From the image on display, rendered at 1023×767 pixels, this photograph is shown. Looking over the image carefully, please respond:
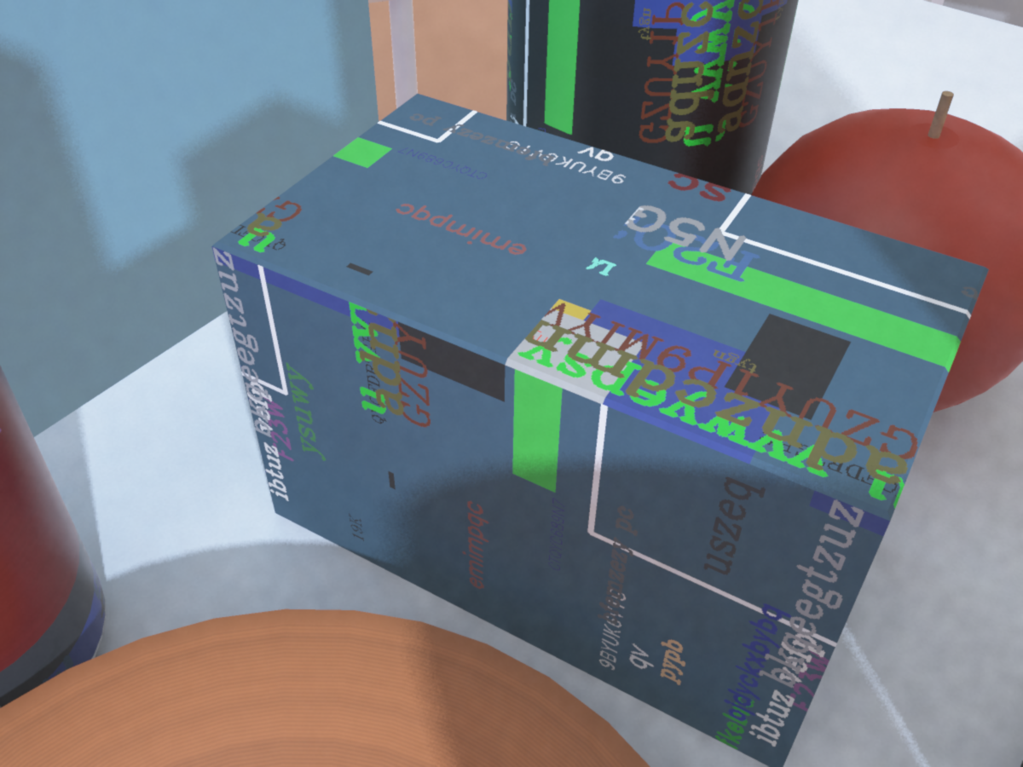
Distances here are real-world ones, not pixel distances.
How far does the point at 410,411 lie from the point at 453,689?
5.1 centimetres

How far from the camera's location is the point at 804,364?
15.9cm

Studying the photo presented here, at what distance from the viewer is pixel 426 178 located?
0.643ft

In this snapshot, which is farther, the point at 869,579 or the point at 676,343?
the point at 869,579

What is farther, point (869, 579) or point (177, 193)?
point (177, 193)

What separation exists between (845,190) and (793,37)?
8.91 inches

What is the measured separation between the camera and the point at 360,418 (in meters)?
0.190

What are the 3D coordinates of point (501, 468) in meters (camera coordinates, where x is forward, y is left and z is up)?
(0.177, 0.002, -0.015)

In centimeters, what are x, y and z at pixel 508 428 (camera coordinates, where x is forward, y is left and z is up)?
(16.9, 0.1, -0.7)

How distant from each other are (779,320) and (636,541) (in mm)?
44

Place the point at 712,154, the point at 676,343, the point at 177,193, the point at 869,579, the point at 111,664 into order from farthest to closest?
the point at 177,193
the point at 712,154
the point at 869,579
the point at 111,664
the point at 676,343

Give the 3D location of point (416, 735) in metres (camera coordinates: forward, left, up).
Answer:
(0.182, 0.017, -0.064)

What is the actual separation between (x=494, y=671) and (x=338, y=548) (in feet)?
0.192

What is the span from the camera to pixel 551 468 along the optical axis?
0.555 ft

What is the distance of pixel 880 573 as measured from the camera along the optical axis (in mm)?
224

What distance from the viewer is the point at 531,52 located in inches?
9.87

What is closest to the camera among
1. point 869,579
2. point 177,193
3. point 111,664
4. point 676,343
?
point 676,343

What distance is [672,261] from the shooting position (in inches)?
7.00

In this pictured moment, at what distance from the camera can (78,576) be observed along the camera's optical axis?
0.194 m

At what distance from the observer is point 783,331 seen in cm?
16.5

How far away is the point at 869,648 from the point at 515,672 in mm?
79

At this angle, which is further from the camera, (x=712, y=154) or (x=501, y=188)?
(x=712, y=154)

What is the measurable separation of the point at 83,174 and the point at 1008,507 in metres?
0.498
